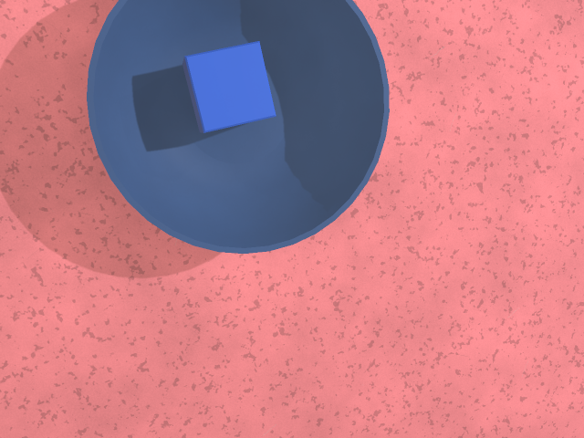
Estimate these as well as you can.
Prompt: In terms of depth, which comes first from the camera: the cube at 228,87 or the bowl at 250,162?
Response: the cube

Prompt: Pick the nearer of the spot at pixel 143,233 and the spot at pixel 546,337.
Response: the spot at pixel 143,233

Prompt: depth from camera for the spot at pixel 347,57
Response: 29.3 centimeters

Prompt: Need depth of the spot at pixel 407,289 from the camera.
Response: 35.5 centimeters

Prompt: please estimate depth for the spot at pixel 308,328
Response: 34.4 centimeters

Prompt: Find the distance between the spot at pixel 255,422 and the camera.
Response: 34.6 centimeters

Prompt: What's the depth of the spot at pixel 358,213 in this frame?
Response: 33.8 centimeters

